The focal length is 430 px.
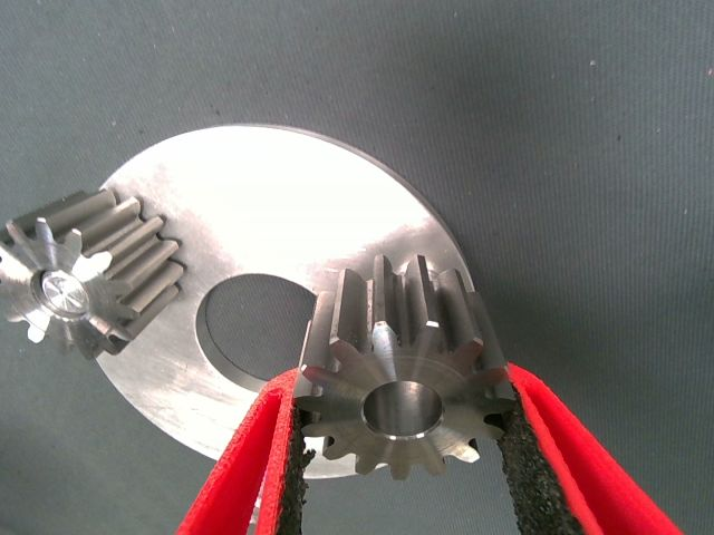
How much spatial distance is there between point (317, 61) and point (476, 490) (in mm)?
171

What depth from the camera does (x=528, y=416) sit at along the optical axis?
75 mm

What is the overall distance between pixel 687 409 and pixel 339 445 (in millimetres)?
130

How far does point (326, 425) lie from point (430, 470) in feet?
0.083

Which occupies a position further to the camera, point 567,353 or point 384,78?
point 567,353

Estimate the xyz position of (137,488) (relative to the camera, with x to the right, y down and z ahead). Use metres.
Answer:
(-0.108, 0.103, 0.206)

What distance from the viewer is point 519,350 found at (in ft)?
0.465

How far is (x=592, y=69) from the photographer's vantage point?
0.102 metres

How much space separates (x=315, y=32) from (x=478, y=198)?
0.060 m

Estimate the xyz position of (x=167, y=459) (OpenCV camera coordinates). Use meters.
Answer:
(-0.087, 0.083, 0.192)

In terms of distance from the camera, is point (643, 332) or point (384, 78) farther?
point (643, 332)

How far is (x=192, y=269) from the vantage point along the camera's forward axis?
0.136 m

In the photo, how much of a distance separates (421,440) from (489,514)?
128mm

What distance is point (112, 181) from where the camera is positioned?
125 millimetres

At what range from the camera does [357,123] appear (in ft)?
0.375

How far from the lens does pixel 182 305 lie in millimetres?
143

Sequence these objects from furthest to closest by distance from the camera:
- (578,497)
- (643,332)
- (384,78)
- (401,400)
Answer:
1. (643,332)
2. (384,78)
3. (401,400)
4. (578,497)

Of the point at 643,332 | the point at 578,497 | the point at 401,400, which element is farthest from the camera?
the point at 643,332

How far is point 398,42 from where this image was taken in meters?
0.105

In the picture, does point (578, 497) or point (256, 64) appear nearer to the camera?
point (578, 497)

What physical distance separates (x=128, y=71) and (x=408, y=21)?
0.251 ft

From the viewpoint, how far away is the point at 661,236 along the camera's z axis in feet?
0.389

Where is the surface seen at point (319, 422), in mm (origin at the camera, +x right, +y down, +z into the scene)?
(-8, 29, 84)
